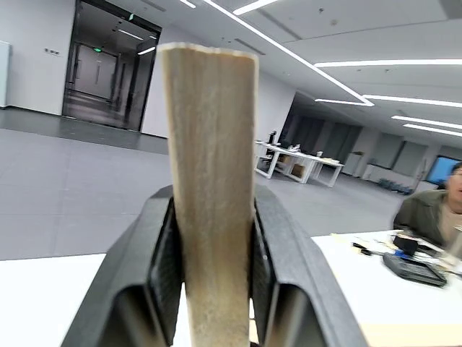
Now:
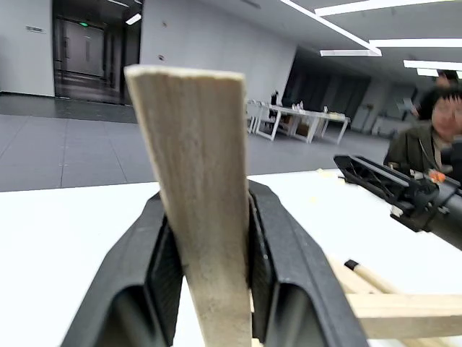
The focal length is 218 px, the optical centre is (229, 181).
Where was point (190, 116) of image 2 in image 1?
moved
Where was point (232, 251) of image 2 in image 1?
moved
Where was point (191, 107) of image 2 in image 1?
moved
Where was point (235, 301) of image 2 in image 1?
moved
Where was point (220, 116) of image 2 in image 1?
moved
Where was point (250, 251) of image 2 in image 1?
on the gripper
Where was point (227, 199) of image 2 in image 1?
moved
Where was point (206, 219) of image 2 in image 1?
moved
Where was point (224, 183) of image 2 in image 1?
moved
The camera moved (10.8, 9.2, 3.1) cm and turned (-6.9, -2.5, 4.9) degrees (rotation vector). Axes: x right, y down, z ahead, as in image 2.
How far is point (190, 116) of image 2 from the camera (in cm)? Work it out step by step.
Match in image 1: it moved, so can't triangulate
Estimated depth ≈ 5.4 cm
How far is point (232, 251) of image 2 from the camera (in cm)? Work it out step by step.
Match in image 1: it moved, so can't triangulate
Estimated depth ≈ 6.8 cm
